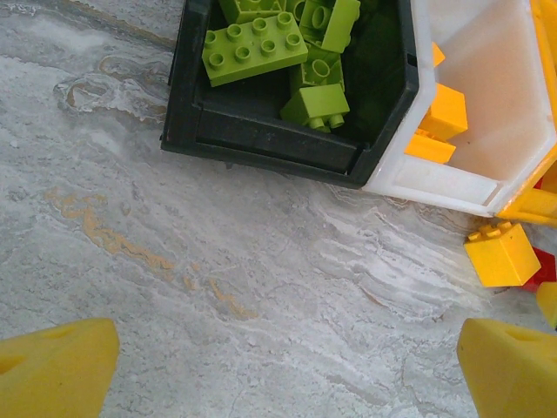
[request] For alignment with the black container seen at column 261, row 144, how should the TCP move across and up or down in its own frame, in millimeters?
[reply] left by 14 millimeters; up by 25 millimeters
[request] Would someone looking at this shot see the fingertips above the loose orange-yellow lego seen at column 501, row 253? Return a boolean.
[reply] false
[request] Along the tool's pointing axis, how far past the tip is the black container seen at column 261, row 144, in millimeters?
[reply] 109 millimeters
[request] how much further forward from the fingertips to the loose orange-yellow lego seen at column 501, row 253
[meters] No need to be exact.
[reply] 0.15 meters
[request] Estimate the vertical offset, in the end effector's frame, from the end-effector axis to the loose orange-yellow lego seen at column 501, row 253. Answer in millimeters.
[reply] down by 67 millimeters
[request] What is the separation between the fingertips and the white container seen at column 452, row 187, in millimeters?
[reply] 186 millimeters
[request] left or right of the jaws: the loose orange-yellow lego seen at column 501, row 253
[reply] right
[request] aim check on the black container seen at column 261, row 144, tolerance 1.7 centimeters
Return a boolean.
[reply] false
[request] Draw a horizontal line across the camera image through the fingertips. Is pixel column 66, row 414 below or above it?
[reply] below
